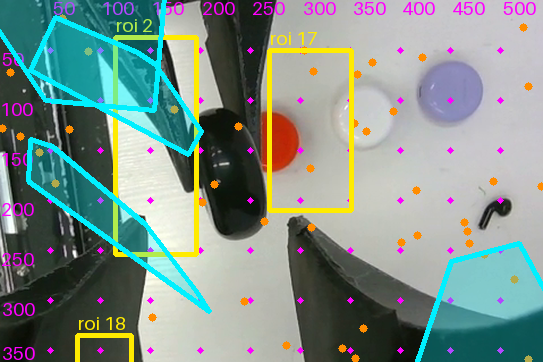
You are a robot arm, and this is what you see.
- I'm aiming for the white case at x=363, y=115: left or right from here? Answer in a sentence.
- Aligning the TCP with the white case at x=363, y=115 requires a shift to the right.
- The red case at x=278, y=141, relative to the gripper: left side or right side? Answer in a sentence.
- For alignment with the red case at x=278, y=141, the direction of travel is right.
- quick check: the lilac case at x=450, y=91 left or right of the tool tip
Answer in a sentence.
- Relative to the end effector, the lilac case at x=450, y=91 falls on the right.
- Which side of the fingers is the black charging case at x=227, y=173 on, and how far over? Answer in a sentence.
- For the fingers to line up with the black charging case at x=227, y=173, the hand should shift 0.3 cm right.
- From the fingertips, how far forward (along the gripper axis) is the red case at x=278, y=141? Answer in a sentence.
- The approach depth from the fingertips to the red case at x=278, y=141 is about 16.3 cm.
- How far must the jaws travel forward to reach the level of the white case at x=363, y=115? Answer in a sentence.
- The approach-axis offset between the TCP and the white case at x=363, y=115 is 17.7 cm.
